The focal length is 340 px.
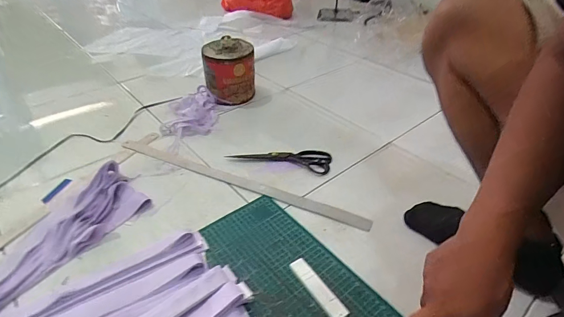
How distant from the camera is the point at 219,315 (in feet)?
1.566

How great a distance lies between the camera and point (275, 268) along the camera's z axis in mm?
568

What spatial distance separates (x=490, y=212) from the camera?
0.340 m

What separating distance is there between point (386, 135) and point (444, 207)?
29.6 cm

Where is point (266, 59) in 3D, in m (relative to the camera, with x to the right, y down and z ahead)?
(-0.062, -0.390, 1.327)

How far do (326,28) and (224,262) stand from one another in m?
1.446

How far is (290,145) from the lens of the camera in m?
0.833

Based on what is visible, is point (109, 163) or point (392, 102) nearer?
point (109, 163)

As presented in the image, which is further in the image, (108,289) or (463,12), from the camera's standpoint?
(108,289)

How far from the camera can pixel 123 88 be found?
1.110 m

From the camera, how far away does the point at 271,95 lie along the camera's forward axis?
3.435ft

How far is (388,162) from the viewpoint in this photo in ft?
2.625

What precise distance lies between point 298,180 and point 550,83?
1.560 ft

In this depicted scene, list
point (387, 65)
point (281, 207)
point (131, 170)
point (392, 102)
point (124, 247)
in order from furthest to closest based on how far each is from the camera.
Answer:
point (387, 65)
point (392, 102)
point (131, 170)
point (281, 207)
point (124, 247)

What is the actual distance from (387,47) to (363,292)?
1.016m

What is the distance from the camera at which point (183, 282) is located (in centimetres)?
52.7

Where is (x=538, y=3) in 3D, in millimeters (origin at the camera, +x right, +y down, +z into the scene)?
(322, -194, 424)

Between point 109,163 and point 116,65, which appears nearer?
point 109,163

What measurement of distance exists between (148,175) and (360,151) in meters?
0.499

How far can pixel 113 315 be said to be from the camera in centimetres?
48.8

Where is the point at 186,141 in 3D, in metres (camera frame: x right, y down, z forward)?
(-0.241, -0.044, 0.854)

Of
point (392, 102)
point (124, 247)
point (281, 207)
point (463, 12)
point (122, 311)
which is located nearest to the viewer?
point (463, 12)

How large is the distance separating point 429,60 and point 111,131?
895 mm
